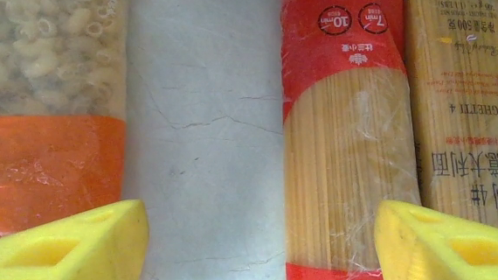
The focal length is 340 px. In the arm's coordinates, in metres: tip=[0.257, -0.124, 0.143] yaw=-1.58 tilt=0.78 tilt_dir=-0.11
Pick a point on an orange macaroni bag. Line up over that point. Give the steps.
Orange macaroni bag: at (50, 80)
Spot straight below the gripper: (240, 210)
Error right in the picture ≈ -0.107 m
Error up in the picture ≈ 0.069 m
Picture right, in the arm's axes = (cos(yaw), sin(yaw)) = (cos(-1.58), sin(-1.58)) = (-0.009, -1.000)
Picture up, in the arm's axes = (-sin(yaw), cos(yaw)) = (1.000, -0.009)
Move = error right × picture right + error up × picture up = -0.107 × (-0.009, -1.000) + 0.069 × (1.000, -0.009) = (0.070, 0.106) m
Goal = tip + move = (0.257, -0.124) + (0.070, 0.106) = (0.327, -0.018) m
Length of the move = √(0.070² + 0.106²) = 0.127 m
Lined up already (within 0.02 m)? 0.127 ≥ 0.02, so no
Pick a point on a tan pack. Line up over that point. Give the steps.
Tan pack: at (469, 106)
Spot straight below the gripper: (240, 210)
Error right in the picture ≈ 0.139 m
Error up in the picture ≈ 0.059 m
Picture right, in the arm's axes = (cos(yaw), sin(yaw)) = (cos(-1.58), sin(-1.58)) = (-0.009, -1.000)
Picture up, in the arm's axes = (-sin(yaw), cos(yaw)) = (1.000, -0.009)
Move = error right × picture right + error up × picture up = 0.139 × (-0.009, -1.000) + 0.059 × (1.000, -0.009) = (0.058, -0.140) m
Goal = tip + move = (0.257, -0.124) + (0.058, -0.140) = (0.315, -0.264) m
Length of the move = √(0.058² + (-0.140)²) = 0.152 m
Lined up already (within 0.02 m)? 0.152 ≥ 0.02, so no
